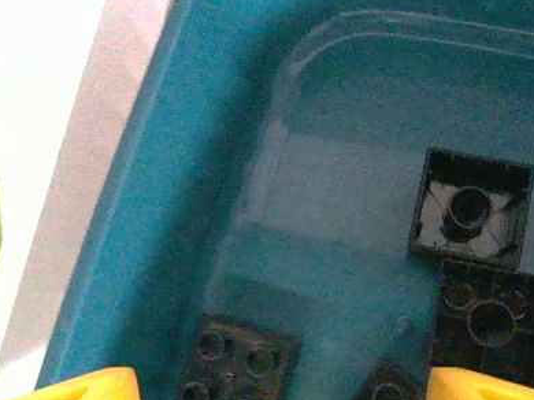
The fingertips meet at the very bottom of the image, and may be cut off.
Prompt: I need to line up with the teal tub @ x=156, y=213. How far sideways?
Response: Left: 3.6 centimeters

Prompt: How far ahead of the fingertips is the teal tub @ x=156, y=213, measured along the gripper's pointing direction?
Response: 7.0 centimeters

